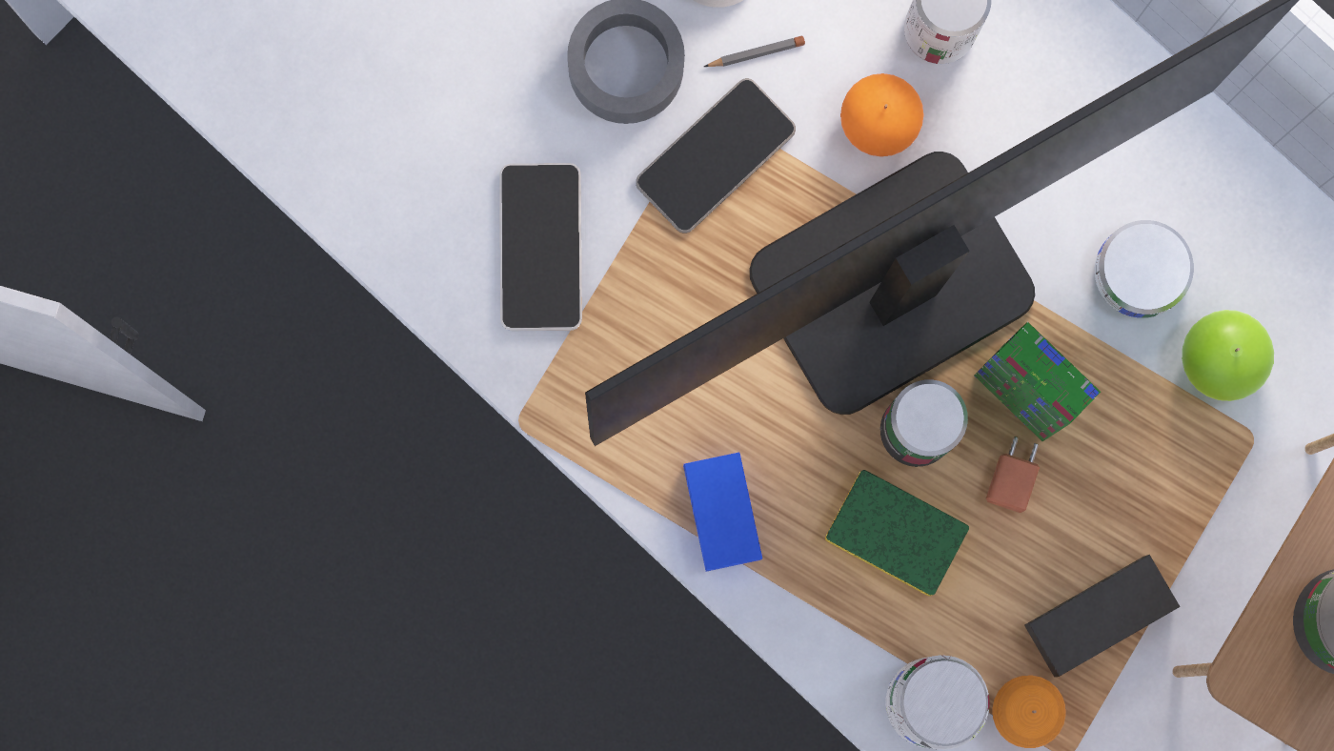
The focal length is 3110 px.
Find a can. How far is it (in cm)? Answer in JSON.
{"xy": [1143, 269], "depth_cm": 276.7}
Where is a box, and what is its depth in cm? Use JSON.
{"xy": [1037, 382], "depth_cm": 261.1}
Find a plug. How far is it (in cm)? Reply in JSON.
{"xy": [1013, 480], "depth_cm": 275.3}
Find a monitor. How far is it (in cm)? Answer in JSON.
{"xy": [913, 255], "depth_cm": 251.6}
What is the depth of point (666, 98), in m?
2.770
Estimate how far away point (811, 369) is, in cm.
277.6
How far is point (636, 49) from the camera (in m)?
2.818
